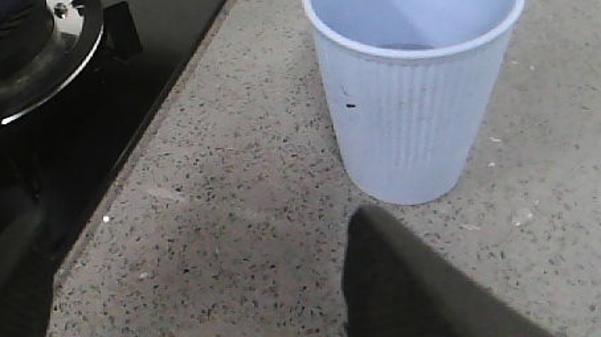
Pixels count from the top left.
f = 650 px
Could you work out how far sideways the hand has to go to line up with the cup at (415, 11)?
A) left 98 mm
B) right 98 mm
B
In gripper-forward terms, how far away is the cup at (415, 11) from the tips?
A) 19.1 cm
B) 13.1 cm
A
